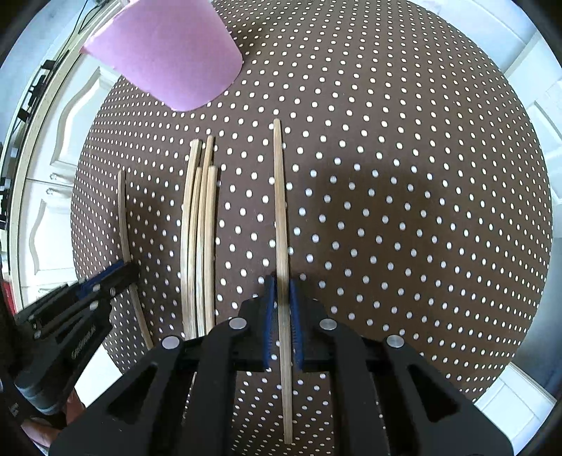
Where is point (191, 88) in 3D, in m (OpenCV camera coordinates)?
(-0.058, -0.092, 0.111)

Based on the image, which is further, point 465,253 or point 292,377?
point 292,377

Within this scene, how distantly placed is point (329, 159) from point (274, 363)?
118 millimetres

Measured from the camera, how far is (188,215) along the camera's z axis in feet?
0.400

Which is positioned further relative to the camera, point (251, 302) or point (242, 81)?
point (242, 81)

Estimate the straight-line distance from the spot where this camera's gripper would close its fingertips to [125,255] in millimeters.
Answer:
122

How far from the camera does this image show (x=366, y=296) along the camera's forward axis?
9.9cm

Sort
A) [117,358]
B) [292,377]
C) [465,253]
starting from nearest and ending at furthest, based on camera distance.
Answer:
[465,253], [292,377], [117,358]

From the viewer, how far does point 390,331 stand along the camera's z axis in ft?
0.311

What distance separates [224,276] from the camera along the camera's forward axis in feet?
0.381

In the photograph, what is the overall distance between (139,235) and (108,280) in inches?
1.62

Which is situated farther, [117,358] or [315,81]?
[117,358]

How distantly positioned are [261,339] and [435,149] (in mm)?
126

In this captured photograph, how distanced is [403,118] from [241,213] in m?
0.107

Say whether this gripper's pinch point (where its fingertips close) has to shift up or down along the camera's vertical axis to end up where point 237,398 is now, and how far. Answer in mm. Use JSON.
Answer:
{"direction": "down", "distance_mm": 81}

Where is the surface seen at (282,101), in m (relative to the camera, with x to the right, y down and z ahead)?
(0.001, -0.076, 0.112)

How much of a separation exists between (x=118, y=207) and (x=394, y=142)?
7.90 inches

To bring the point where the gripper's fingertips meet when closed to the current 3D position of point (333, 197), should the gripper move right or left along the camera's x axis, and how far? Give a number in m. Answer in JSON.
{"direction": "right", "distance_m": 0.025}

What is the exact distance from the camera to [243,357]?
6.1 cm

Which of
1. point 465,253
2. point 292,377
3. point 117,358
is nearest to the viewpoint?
point 465,253

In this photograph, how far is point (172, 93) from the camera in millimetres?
109

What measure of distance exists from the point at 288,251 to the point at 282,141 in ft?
0.195

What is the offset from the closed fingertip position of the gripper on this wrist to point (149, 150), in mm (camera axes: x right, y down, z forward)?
(-101, -96, 6)

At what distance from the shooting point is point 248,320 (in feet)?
0.260

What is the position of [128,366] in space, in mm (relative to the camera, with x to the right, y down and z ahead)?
(-150, 135, 140)

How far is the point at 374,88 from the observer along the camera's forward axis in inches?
3.93

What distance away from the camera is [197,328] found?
0.397 feet
